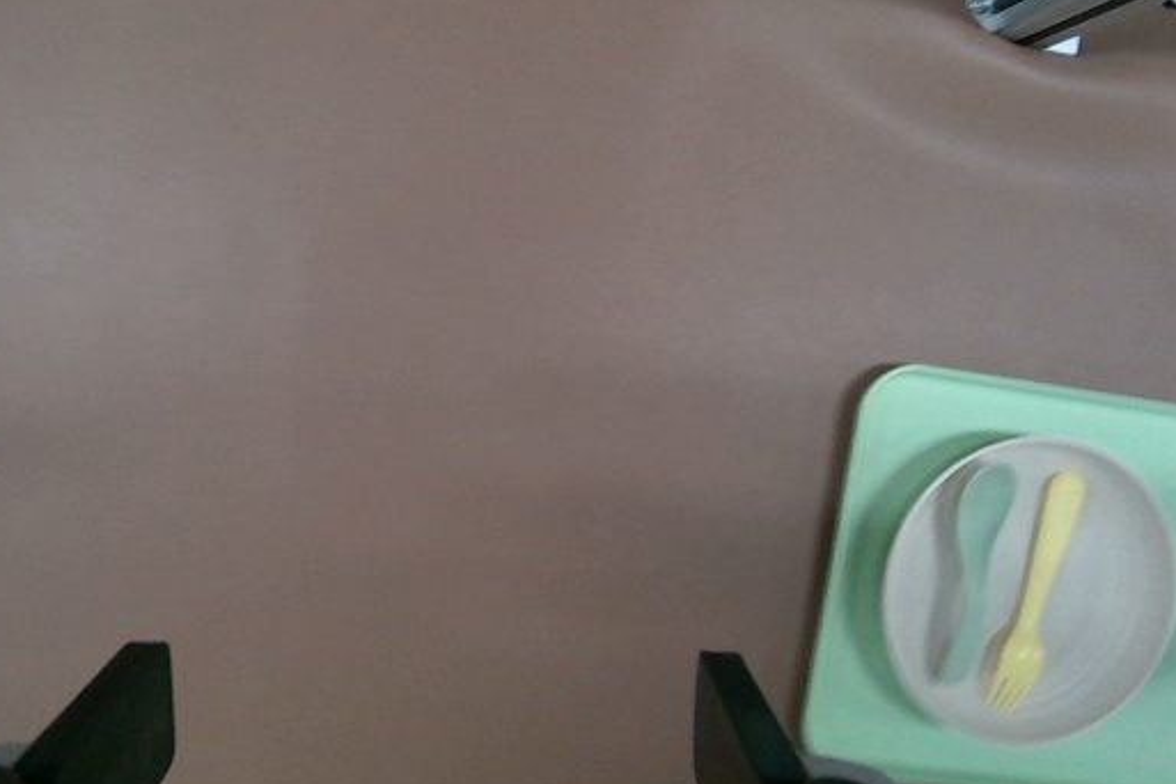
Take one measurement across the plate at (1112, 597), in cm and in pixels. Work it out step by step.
Physical span ≈ 19.3 cm
Edge pixels: (1031, 438), (1031, 741)
Span in pixels = 741 - 438 = 303 px
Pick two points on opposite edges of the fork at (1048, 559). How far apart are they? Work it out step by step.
Physical span ≈ 16.0 cm
Edge pixels: (1006, 712), (1073, 471)
Span in pixels = √((1073 - 1006)² + (712 - 471)²) = 250 px
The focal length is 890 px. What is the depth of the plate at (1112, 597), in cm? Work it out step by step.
Depth = focal length × physical span / span in pixels = 890 × 19.3 / 303 = 56.7 cm
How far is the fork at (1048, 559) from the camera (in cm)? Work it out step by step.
Depth = focal length × physical span / span in pixels = 890 × 16.0 / 250 = 57.0 cm
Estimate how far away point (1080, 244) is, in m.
0.568
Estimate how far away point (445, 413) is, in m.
0.532
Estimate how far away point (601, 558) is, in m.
0.547
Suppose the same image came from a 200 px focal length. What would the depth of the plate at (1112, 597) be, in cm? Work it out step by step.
Depth = focal length × physical span / span in pixels = 200 × 19.3 / 303 = 12.7 cm
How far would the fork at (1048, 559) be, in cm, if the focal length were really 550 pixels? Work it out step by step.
Depth = focal length × physical span / span in pixels = 550 × 16.0 / 250 = 35.2 cm
